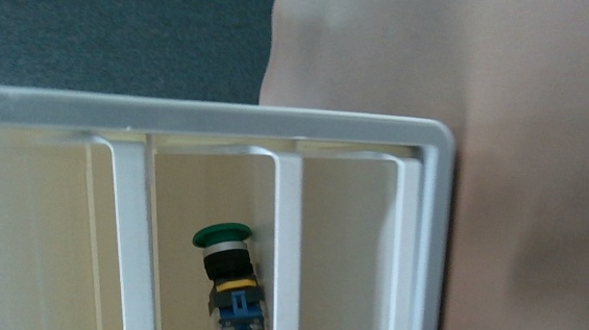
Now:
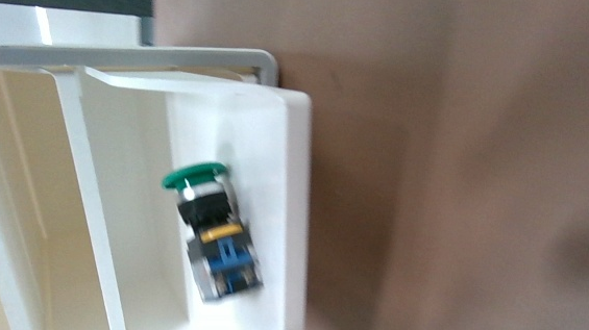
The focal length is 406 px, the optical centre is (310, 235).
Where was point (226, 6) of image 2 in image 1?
[360, 85]
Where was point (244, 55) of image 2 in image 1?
[412, 126]
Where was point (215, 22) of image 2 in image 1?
[339, 109]
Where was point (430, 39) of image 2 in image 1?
out of view
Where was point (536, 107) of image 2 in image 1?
out of view
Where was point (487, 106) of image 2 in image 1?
out of view
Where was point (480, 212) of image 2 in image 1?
out of view
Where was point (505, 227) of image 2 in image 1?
out of view
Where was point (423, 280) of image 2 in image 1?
out of view
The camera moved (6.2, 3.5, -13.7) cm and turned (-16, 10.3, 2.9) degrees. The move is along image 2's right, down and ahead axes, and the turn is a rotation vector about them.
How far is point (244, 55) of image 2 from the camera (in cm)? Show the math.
Match in image 1: (412, 126)
Lens distortion: small
Without the rotation = (412, 126) rotated by (16, -10.3, -2.9) degrees = (335, -8)
Shift in x = 335 - 244 = 91 px
Pixels from centre = 335 - 310 = 25 px
Depth = (focal length * move right - pixels from centre * move ahead) / shift = (406 * 6.2 - 25 * (-13.7)) / 91 = (2517.2 - (-342.5)) / 91 = 2859.7 / 91 = 31.4 cm
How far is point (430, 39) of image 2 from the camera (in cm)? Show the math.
Match in image 1: out of view, so can't triangulate
Depth by eye ~ 20.0 cm
